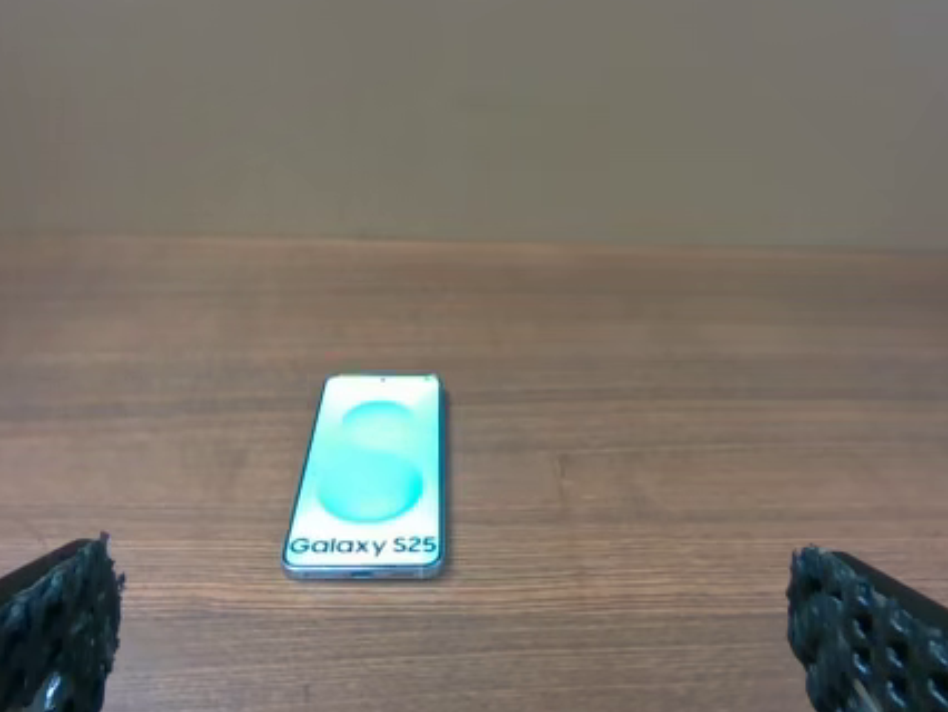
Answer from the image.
(1) How far forward until the jaws are level with the phone @ (370,501) in meters?
Solution: 0.20 meters
(2) State the lateral offset of the phone @ (370,501) with respect to the gripper tips. Answer in meters.
Solution: 0.05 meters to the left
